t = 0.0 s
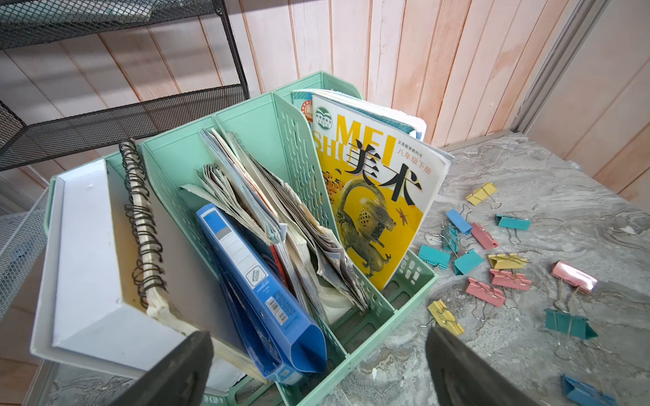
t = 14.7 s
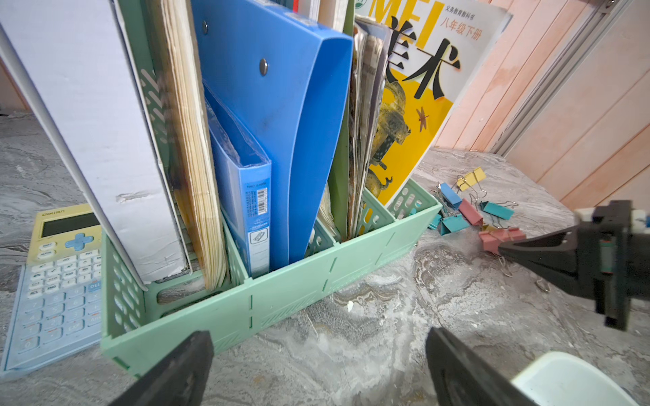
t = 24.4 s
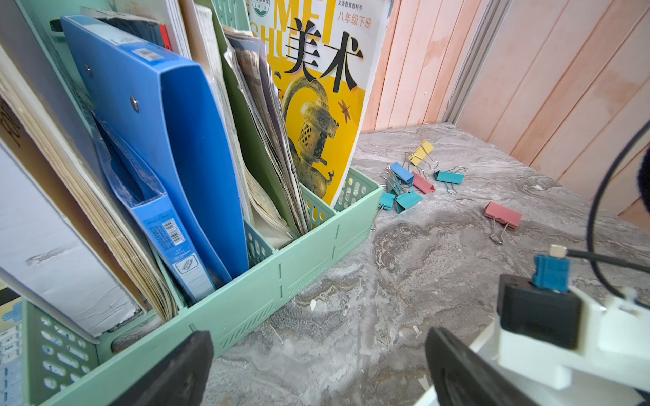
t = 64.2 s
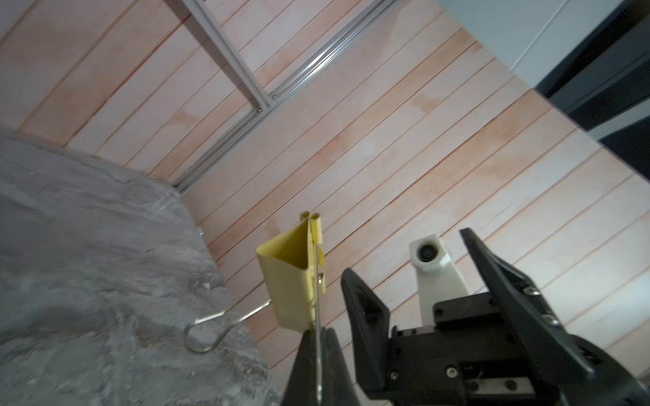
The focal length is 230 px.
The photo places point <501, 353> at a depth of 5.8 in.
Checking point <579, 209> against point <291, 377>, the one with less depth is point <291, 377>.
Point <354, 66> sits 27.1 in from the camera.
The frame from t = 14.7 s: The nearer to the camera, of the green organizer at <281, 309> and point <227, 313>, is point <227, 313>.
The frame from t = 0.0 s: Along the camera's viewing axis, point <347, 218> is 15.1 in out.
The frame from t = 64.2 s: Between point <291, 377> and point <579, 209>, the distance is 30.9 in.
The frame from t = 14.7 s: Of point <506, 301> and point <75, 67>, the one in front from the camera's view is point <75, 67>.
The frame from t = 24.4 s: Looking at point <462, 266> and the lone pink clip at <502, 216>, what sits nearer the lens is point <462, 266>.
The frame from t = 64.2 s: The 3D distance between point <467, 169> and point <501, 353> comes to 21.7 in.
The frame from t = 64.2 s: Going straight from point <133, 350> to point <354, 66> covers 30.7 in.
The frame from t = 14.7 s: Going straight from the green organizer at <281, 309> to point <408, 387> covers 5.5 in.
